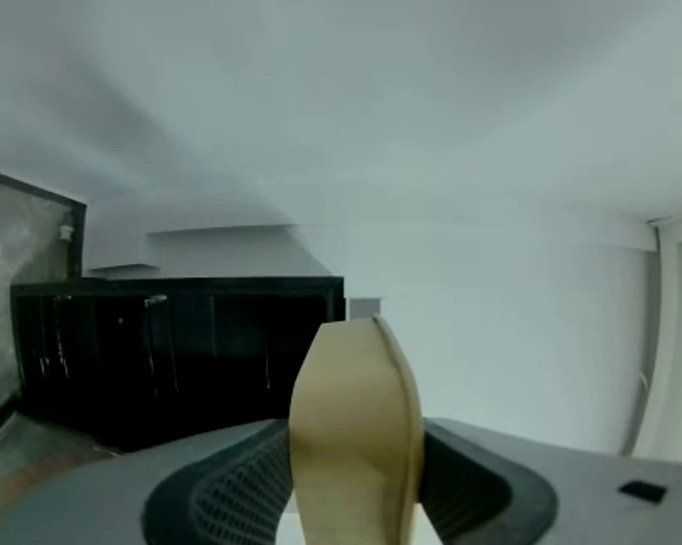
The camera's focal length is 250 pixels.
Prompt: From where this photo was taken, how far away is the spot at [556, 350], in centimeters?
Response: Looks like 82.5 centimeters.

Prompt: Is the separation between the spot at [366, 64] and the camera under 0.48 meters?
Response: Yes.

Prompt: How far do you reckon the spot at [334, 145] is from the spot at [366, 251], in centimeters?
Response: Roughly 33.7 centimeters in a straight line.

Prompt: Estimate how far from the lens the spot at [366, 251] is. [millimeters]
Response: Its depth is about 798 millimeters.

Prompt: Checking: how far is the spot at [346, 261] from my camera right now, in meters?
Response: 0.799 meters from the camera.

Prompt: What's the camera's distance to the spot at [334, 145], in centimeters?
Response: Somewhere near 58.5 centimeters.

